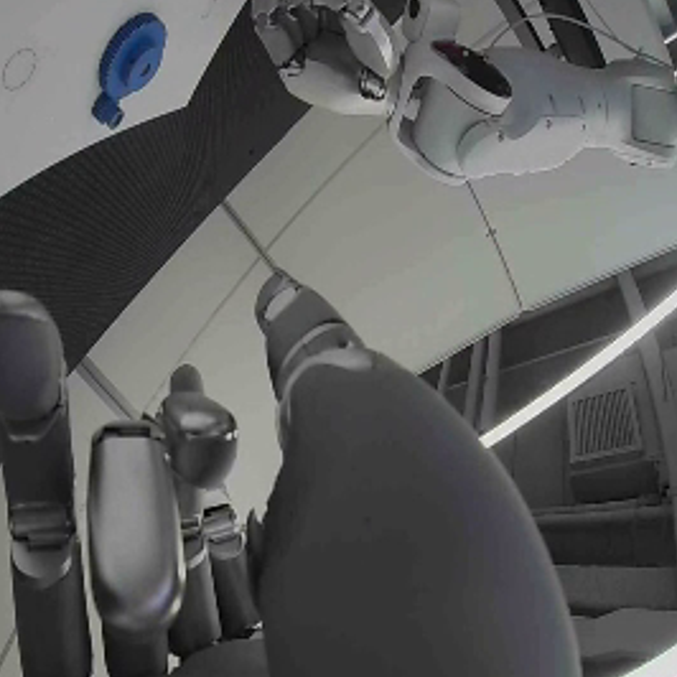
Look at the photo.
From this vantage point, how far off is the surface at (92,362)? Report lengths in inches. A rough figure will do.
about 44in
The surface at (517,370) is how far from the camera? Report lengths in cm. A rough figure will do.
about 419cm
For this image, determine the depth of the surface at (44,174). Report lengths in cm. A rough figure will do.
about 21cm
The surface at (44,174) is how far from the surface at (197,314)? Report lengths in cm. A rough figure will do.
about 139cm
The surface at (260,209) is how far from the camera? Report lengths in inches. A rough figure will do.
about 65in
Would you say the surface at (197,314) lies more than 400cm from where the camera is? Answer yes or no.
no
